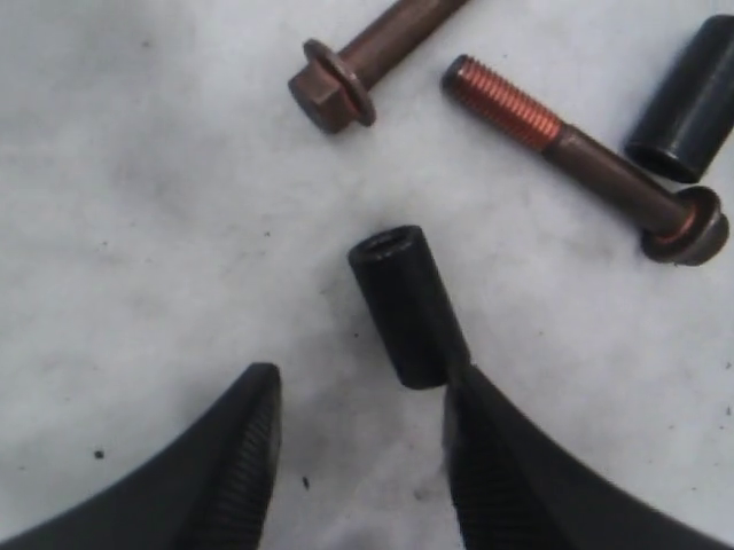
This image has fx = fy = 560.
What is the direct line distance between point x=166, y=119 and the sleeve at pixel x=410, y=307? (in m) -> 0.065 metres
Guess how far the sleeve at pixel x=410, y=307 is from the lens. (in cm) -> 12.1 centimetres, roughly.
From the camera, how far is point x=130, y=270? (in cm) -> Estimated at 12.3 centimetres.
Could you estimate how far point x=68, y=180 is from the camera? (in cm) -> Somewhere near 11.7 centimetres.
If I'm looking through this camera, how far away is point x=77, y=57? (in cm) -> The depth is 11.2 centimetres.
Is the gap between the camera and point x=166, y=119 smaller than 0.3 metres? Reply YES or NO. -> YES
